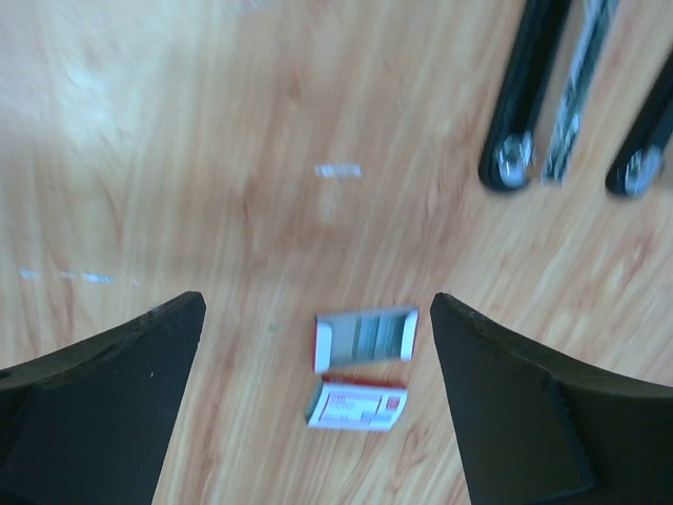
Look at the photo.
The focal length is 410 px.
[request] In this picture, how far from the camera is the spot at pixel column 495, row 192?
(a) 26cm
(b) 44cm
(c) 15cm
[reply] (a)
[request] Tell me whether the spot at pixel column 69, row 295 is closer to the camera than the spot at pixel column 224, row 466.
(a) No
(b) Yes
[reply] (b)
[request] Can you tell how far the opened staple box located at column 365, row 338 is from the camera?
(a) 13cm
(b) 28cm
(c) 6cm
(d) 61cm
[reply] (b)
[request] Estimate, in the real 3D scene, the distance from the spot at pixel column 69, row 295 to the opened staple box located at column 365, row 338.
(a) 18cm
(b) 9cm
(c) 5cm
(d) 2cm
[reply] (a)
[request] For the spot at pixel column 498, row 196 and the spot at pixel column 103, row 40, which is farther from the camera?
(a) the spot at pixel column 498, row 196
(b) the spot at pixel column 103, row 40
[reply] (a)
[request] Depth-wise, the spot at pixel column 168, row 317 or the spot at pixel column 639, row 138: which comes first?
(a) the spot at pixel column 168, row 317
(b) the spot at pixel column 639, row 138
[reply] (a)
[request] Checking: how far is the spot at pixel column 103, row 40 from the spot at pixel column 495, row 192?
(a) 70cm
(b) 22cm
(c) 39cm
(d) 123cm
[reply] (b)
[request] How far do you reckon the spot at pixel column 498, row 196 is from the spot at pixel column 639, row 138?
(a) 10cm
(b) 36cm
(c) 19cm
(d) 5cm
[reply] (a)
